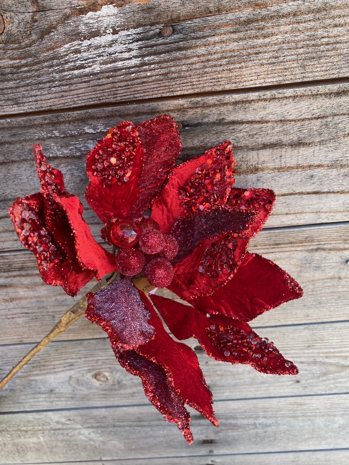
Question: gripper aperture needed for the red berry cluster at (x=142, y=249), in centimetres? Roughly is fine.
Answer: ~6cm

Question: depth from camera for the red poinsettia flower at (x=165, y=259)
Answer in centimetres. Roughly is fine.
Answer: ~33cm

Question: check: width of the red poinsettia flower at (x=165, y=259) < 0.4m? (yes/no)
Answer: yes

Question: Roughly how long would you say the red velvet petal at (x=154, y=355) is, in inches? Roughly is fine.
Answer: ~5in

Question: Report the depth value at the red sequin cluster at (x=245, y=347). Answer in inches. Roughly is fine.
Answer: ~13in

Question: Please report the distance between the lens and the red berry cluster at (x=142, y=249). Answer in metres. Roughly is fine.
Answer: ~0.32m

